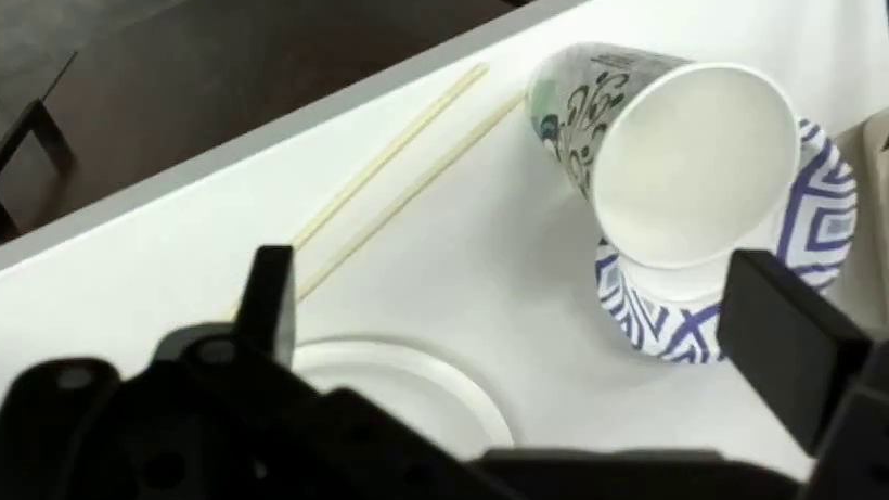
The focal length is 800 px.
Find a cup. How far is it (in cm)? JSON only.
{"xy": [667, 129], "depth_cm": 35.5}
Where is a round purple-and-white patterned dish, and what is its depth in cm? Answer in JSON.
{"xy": [667, 328], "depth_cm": 45.5}
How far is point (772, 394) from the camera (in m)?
0.14
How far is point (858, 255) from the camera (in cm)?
48.4
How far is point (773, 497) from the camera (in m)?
0.09
